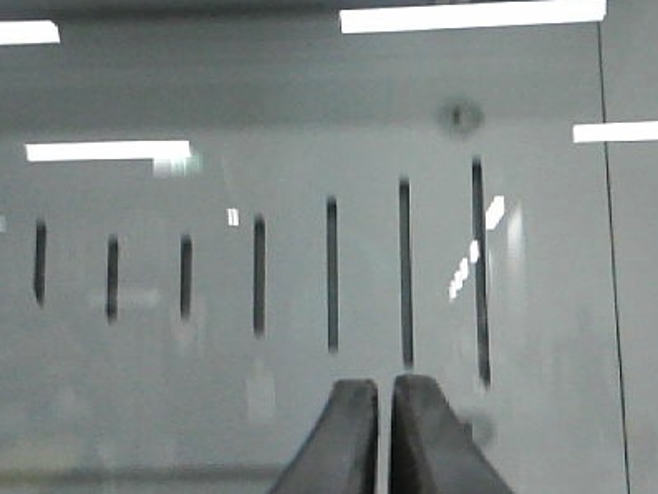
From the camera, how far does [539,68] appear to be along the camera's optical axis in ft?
3.788

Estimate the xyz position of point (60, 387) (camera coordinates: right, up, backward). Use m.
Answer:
(-0.352, -0.185, -1.116)

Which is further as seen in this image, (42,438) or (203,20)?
(203,20)

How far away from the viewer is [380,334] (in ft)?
3.594

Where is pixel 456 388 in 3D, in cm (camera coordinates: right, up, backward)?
(16.9, -18.7, -107.3)

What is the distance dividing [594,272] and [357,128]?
386 mm

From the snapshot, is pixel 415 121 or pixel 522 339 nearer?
pixel 522 339

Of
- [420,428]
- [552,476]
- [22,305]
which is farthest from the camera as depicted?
[22,305]

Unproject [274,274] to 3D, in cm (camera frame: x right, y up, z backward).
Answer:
(-7.3, -3.8, -113.0)

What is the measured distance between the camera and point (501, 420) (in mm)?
1062

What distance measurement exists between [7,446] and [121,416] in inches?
5.97

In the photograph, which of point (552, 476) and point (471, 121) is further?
point (471, 121)

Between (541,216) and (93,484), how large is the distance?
69.5 centimetres

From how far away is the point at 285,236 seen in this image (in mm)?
1143

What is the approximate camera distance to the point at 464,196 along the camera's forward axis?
3.700 feet

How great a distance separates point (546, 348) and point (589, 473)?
0.166 meters

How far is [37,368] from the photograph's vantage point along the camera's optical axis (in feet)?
3.681

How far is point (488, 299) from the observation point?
1.092 meters

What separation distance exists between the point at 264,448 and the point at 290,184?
36.1 cm

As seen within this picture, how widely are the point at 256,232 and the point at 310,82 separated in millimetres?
238

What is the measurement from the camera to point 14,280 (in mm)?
1155

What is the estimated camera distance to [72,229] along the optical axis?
116.7 centimetres

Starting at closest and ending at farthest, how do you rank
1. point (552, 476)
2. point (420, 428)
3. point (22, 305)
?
point (420, 428) < point (552, 476) < point (22, 305)
